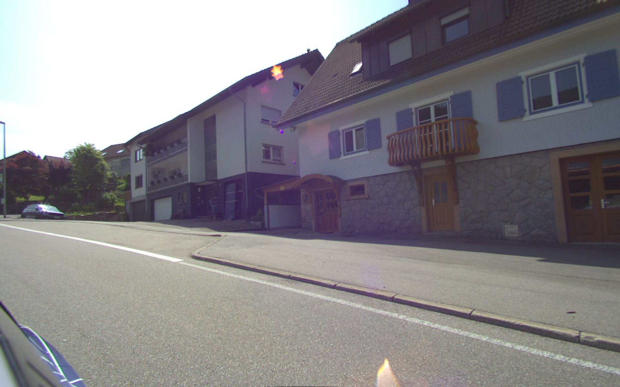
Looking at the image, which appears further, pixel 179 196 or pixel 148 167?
pixel 148 167

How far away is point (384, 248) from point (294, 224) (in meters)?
10.5

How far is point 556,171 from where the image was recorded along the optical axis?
9067 mm

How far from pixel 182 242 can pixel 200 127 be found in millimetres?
16617

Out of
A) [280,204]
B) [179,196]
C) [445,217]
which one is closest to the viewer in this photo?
[445,217]

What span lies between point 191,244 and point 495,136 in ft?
34.5

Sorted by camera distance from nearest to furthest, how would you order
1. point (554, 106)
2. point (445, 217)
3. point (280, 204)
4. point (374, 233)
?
point (554, 106) < point (445, 217) < point (374, 233) < point (280, 204)

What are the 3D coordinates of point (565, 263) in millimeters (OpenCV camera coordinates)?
(5381, 1431, 6647)

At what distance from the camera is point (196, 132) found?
85.6ft

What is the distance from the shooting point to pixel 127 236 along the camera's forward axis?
14176mm

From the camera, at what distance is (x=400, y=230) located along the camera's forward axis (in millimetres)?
12454

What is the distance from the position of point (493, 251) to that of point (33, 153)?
50857 mm

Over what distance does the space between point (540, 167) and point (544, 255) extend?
9.82 ft

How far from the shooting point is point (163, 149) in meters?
28.7

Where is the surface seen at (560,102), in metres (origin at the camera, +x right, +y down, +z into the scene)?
(7.27, -2.51, 9.18)

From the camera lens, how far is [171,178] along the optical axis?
2743cm

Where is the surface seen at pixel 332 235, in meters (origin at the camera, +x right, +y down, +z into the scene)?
(1.19, 1.88, 14.32)

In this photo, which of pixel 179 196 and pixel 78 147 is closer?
pixel 179 196

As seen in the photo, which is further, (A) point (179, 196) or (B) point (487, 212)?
(A) point (179, 196)

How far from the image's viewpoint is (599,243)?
846cm

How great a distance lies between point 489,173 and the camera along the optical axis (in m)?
10.3

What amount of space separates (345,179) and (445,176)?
169 inches

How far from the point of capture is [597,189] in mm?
8630
